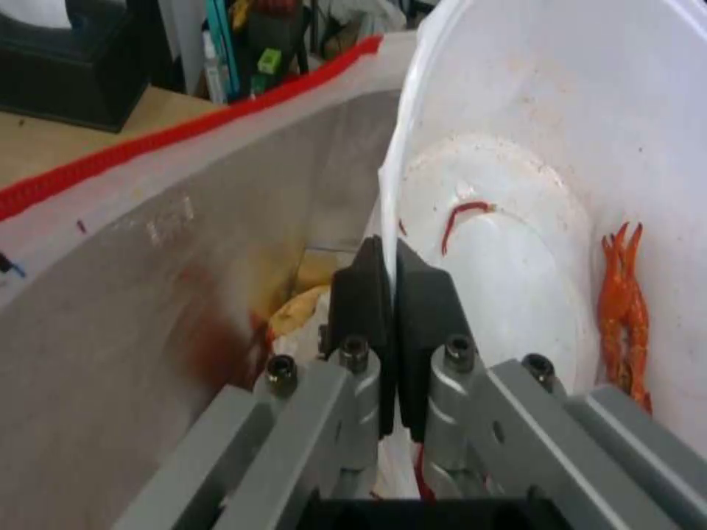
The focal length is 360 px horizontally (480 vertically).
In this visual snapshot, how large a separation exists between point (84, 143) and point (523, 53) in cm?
62.3

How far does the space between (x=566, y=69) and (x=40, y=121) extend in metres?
0.713

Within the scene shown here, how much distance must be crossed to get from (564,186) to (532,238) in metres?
0.033

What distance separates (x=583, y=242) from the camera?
8.41 inches

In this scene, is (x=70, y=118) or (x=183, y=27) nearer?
(x=70, y=118)

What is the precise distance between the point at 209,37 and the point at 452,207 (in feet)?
2.747

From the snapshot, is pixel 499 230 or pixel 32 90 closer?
pixel 499 230

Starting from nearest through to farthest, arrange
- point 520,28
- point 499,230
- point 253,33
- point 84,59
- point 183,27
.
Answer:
point 520,28 → point 499,230 → point 84,59 → point 183,27 → point 253,33

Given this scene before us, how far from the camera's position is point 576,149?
0.208 meters

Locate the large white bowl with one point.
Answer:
(530,244)

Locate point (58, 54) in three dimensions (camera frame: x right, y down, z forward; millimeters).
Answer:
(-409, -217, 495)

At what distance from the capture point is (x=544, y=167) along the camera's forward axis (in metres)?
0.215

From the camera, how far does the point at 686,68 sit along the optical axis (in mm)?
172

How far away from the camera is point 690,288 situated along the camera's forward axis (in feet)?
0.603

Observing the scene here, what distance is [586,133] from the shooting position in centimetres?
20.3

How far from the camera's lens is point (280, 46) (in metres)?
1.066

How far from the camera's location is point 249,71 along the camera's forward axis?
1.010 metres

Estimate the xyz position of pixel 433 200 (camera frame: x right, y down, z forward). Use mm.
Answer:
(45, -26, 201)
